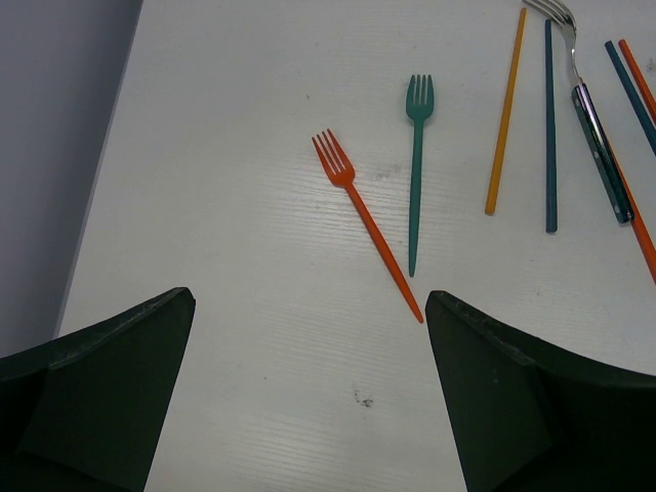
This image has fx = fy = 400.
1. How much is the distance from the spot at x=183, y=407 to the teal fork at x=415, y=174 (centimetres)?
roughly 27.3 centimetres
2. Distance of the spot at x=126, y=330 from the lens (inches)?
The camera is 4.0 inches from the spot at x=126, y=330.
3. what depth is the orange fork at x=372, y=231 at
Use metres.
0.327 metres from the camera.
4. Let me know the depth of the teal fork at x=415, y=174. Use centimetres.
The depth is 33.2 centimetres.
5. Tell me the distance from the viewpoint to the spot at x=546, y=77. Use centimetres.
It's 33.1 centimetres away.
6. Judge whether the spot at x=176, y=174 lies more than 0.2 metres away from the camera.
yep
